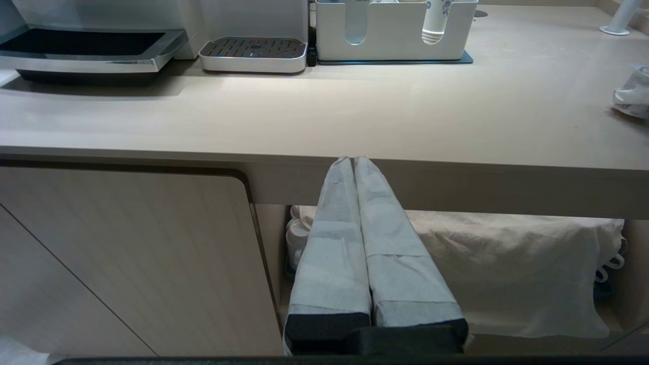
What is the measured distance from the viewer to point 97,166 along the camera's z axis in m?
0.465

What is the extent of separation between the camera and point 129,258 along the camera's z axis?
623 millimetres

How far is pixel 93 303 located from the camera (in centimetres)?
78.3

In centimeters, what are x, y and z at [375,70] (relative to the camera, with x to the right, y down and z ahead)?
(9.4, -21.4, 60.5)

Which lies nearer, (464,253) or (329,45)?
(329,45)

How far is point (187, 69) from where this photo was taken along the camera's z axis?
60.5cm

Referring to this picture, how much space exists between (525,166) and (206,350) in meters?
0.944

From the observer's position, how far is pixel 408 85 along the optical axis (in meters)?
0.563

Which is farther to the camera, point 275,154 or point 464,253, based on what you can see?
point 464,253

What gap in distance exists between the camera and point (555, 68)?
61.5 cm

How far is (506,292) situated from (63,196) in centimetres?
89.7

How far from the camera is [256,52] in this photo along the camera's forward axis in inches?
23.25

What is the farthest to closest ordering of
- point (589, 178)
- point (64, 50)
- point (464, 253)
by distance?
point (464, 253)
point (64, 50)
point (589, 178)

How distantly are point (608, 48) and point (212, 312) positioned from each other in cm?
103.0

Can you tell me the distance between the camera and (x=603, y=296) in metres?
0.787

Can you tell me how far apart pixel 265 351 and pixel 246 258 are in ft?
1.524

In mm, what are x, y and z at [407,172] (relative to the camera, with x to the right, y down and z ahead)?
(108, -19, 434)

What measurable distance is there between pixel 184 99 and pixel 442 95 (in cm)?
41.9

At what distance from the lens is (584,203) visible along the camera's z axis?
17.98 inches

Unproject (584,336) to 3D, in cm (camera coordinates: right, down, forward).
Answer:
(60.7, 35.0, 76.7)

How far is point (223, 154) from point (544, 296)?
76.8cm

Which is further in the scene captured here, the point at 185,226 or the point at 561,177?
the point at 185,226

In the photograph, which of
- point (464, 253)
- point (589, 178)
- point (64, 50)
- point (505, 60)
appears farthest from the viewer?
point (464, 253)
